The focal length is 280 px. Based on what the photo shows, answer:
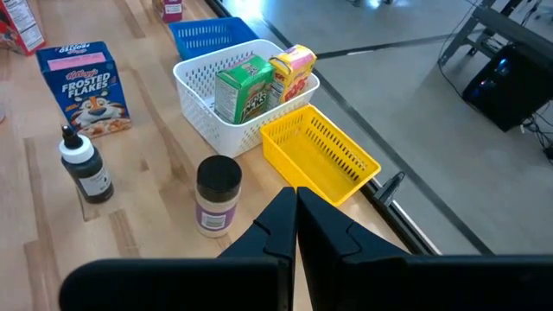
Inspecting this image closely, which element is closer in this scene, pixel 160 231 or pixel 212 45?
pixel 160 231

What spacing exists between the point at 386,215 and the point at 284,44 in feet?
6.743

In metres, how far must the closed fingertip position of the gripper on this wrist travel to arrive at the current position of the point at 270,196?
0.295

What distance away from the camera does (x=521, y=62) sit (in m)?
1.892

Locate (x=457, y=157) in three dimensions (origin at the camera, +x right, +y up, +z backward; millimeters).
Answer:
(1193, -10, -1812)

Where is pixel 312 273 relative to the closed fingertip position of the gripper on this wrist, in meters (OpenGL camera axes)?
(0.001, -0.016, 0.026)

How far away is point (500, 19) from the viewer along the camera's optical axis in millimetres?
2016

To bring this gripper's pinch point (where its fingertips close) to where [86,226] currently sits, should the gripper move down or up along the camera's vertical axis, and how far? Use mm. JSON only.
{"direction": "down", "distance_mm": 64}

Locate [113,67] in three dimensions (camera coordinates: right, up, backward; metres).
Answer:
(-0.195, 0.107, -0.339)

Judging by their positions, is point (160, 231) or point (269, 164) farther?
point (269, 164)

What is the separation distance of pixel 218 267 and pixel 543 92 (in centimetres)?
258.3

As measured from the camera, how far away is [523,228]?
1.554 meters

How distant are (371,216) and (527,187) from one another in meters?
2.001

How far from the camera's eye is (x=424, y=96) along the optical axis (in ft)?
7.145

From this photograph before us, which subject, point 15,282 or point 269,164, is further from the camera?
point 269,164

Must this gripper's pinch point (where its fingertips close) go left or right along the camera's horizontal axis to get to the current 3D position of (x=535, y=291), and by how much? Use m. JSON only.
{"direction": "right", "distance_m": 0.024}

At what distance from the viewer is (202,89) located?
46.8 cm

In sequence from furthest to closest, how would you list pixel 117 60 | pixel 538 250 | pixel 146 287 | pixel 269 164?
pixel 538 250 > pixel 117 60 > pixel 269 164 > pixel 146 287

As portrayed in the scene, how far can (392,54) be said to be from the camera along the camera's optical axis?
247.9 cm

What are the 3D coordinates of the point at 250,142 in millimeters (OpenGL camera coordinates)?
(-36, 21, -426)

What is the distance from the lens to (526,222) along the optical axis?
1.586m

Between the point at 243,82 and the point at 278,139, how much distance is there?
0.433 feet

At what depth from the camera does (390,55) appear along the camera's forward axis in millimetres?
2457

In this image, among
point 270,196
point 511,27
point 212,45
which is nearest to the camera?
point 270,196

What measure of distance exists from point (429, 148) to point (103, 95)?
6.239ft

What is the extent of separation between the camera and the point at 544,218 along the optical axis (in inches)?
64.29

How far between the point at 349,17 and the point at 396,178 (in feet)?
9.213
